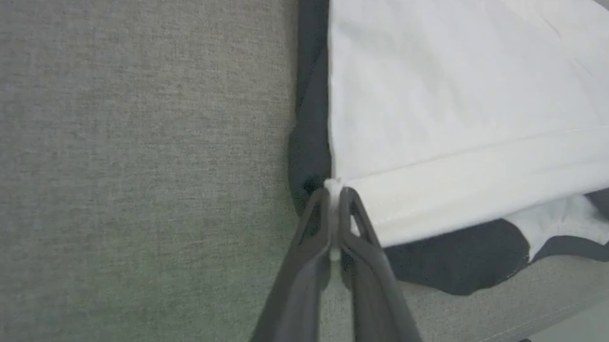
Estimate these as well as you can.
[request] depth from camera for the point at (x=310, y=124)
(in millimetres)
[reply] roughly 150 millimetres
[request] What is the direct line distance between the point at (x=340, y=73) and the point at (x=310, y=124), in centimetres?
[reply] roughly 3 centimetres
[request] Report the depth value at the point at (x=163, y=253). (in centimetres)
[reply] roughly 12 centimetres
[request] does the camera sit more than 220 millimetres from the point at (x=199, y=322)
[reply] no
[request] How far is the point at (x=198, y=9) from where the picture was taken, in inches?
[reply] roughly 6 inches
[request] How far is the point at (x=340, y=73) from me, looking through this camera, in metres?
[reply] roughly 0.16 metres
